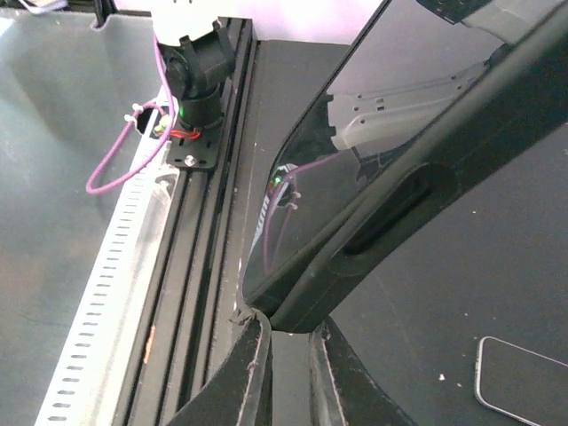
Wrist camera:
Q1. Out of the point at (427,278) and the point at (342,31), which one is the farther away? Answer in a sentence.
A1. The point at (342,31) lies farther out.

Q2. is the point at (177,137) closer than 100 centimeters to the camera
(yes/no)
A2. yes

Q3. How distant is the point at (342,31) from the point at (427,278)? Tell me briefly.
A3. Approximately 51.9 centimeters.

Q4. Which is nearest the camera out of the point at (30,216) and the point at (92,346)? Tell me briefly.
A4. Going with the point at (92,346).

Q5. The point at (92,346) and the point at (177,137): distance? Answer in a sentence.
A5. That's roughly 29.3 centimeters.

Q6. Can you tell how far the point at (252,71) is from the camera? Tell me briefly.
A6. Around 62.8 centimeters.

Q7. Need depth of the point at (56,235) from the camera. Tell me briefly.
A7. Roughly 43.2 centimeters.

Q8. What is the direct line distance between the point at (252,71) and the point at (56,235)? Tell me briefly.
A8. Somewhere around 41.6 centimeters.

